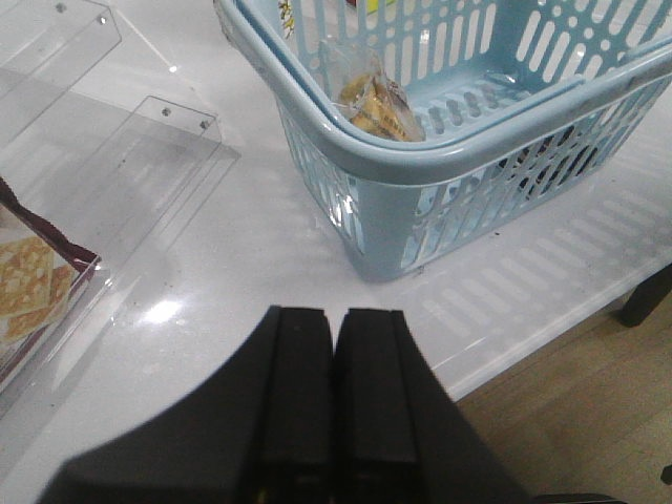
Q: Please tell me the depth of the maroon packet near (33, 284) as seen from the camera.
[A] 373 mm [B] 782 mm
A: [A]
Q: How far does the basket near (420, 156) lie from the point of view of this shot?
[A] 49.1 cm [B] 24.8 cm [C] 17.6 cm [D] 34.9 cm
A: [B]
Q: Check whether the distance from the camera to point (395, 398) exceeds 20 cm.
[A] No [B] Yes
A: [A]
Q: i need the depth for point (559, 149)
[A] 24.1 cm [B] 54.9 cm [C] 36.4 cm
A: [C]
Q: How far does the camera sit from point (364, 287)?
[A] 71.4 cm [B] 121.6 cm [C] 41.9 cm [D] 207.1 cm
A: [C]
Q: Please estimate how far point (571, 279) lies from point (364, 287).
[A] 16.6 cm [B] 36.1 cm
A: [A]
